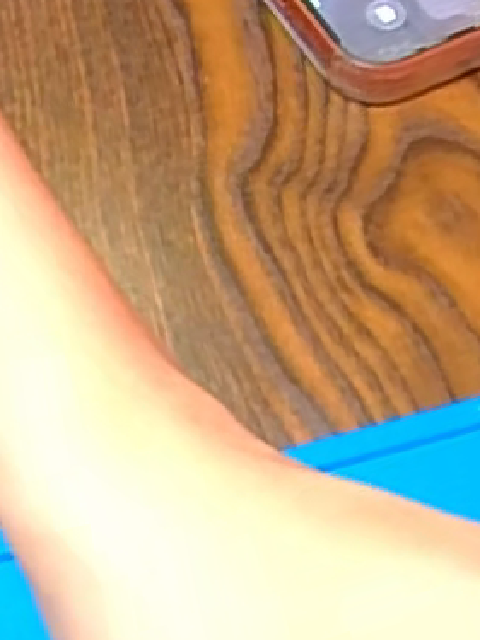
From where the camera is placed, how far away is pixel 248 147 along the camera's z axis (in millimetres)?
246

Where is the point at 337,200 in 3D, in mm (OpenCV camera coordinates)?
(22, -27, 240)

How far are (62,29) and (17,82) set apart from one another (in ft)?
0.065

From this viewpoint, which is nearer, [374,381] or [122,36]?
[374,381]

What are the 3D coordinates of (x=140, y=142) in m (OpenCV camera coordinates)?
(-0.023, -0.041, 0.247)

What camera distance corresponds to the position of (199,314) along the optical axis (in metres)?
0.223

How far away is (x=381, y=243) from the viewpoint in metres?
0.233

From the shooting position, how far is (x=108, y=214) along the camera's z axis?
0.777ft

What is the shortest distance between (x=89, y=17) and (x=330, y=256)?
91 millimetres

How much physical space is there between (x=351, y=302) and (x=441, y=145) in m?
0.049

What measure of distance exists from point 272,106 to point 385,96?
0.027m

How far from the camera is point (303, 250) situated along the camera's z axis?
0.231 metres

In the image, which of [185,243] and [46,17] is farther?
[46,17]

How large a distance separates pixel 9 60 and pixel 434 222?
4.30 inches

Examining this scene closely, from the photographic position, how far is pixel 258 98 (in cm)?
25.4

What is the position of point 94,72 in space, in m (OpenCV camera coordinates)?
(-0.035, -0.060, 0.257)

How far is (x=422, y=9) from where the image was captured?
25.5 centimetres

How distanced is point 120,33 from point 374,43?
0.063m

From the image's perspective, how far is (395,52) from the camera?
0.813ft

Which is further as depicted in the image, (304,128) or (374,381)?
(304,128)

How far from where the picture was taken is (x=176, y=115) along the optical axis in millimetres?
250
